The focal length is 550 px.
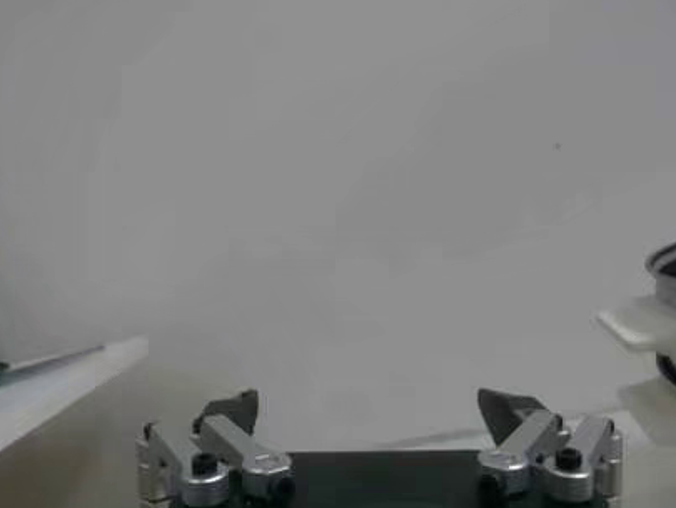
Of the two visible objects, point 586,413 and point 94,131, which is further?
point 94,131

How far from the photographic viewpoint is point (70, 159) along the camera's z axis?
722 mm

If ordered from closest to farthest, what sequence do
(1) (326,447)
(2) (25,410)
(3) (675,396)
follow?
(3) (675,396), (2) (25,410), (1) (326,447)

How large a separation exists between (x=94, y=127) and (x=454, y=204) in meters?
0.47

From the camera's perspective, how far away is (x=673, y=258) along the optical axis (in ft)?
1.36

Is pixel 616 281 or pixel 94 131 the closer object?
pixel 616 281

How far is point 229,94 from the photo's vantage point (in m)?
0.69

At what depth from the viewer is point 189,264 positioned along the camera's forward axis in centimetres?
70.8

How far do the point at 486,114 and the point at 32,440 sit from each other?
0.74 metres

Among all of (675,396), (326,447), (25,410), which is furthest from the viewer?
(326,447)

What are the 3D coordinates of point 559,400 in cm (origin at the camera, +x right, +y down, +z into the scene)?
(27.0, 17.8, 65.9)

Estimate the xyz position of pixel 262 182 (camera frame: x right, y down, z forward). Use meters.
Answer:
(-0.094, -0.088, 0.688)

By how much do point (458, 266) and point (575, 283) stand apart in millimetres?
138

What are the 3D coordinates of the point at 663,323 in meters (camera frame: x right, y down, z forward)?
(0.197, 0.042, 0.328)

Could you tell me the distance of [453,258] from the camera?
2.175 feet

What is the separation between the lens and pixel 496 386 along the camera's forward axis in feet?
2.19

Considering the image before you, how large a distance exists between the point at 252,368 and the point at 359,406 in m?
0.15

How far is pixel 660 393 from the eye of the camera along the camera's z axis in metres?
0.36

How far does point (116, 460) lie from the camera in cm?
74.1

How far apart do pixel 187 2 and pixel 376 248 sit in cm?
38.4

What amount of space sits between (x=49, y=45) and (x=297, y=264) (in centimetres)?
43.2

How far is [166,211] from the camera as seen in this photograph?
70.8cm

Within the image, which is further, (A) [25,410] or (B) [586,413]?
(B) [586,413]
